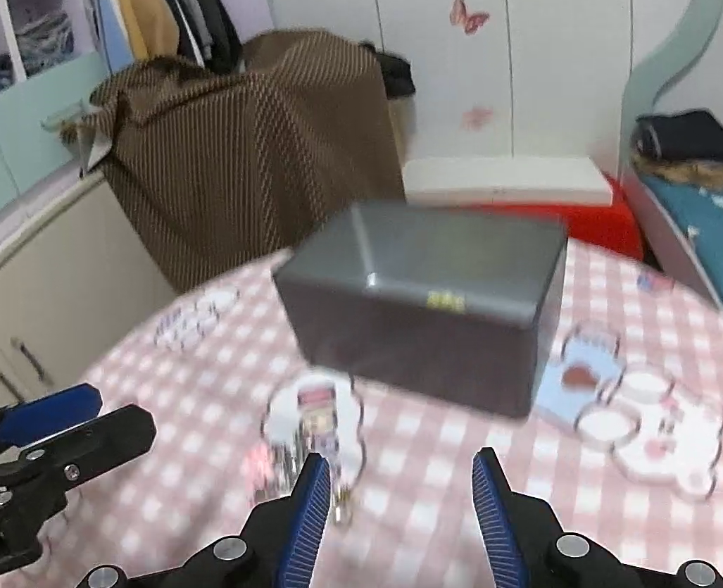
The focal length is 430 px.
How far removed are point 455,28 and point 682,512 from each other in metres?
1.424

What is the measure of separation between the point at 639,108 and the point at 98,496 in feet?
5.222

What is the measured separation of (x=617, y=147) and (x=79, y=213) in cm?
157.9

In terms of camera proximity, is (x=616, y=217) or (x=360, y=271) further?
(x=616, y=217)

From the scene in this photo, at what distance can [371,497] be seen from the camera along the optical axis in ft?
0.621

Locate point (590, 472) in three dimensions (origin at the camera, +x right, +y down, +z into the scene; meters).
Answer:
(0.108, 0.081, 0.172)

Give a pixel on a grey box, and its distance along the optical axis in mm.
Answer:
(424, 310), 192 mm

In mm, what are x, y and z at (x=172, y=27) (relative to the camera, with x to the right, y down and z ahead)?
(-525, -757, 961)

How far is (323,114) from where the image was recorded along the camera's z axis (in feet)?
2.677

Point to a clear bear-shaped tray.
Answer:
(664,436)

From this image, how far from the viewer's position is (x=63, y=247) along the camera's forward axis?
73.2 cm

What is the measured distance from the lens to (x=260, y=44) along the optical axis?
3.852 ft

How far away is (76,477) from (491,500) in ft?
0.447

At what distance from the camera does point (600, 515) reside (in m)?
0.153

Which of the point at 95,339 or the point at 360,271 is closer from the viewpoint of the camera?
the point at 360,271

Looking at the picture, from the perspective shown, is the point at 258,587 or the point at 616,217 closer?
the point at 258,587

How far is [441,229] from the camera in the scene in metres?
0.269

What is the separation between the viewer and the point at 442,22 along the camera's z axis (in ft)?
3.890

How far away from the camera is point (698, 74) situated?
99.2 cm
